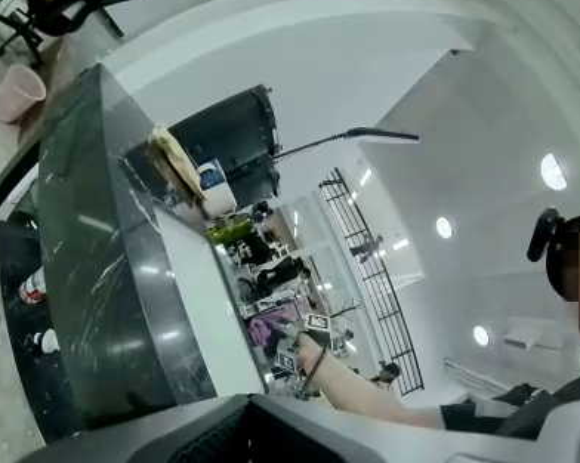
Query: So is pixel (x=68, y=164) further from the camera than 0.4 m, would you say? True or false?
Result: False.
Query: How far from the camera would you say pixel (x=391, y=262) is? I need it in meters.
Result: 6.22 m.
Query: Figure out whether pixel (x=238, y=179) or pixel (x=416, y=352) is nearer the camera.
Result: Pixel (x=238, y=179).
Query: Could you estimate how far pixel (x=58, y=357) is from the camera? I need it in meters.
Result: 0.31 m.
